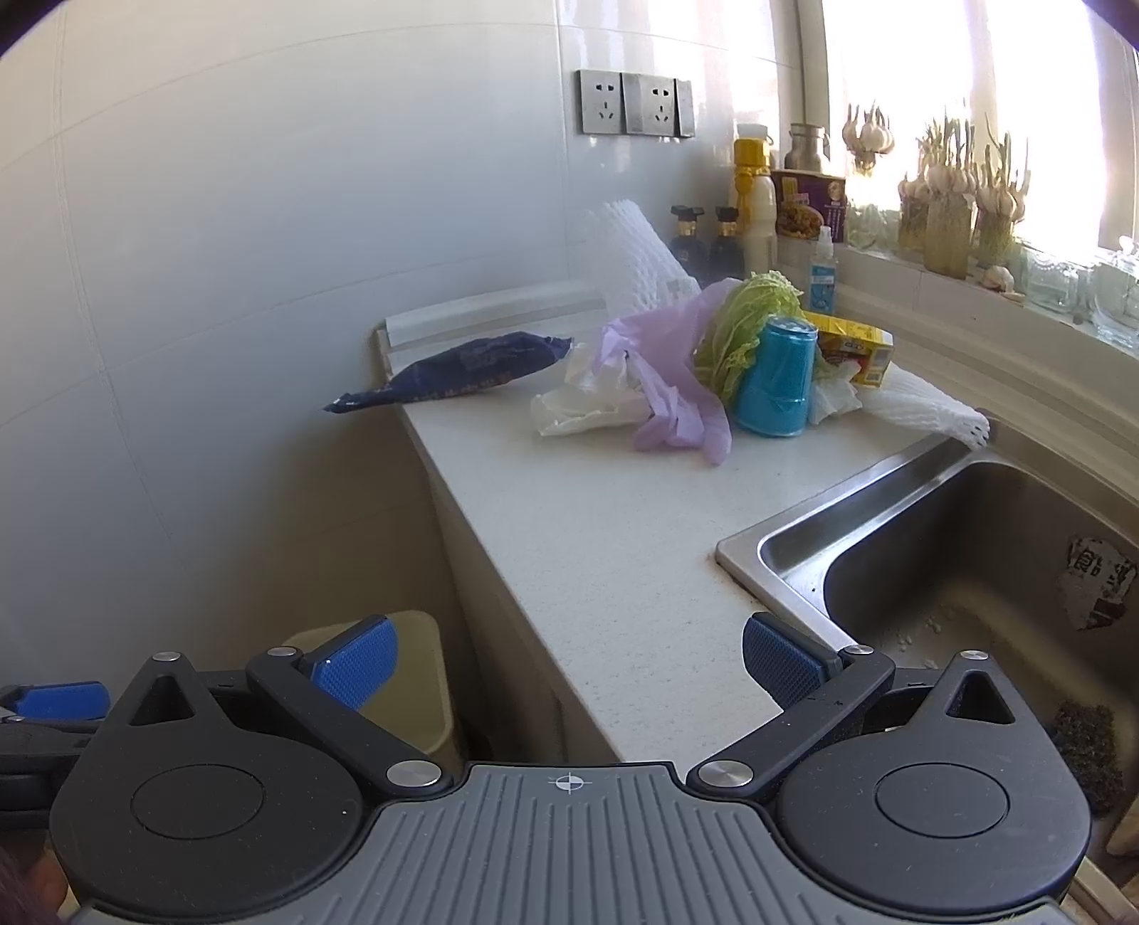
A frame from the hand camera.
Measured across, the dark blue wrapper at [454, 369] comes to 4 cm.
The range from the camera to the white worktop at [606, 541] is 30 cm.
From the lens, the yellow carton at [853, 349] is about 37 cm away.
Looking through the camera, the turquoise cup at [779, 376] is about 35 cm away.
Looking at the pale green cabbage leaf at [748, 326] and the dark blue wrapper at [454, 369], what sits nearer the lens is the pale green cabbage leaf.
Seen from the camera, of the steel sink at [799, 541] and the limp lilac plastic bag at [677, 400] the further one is the limp lilac plastic bag.
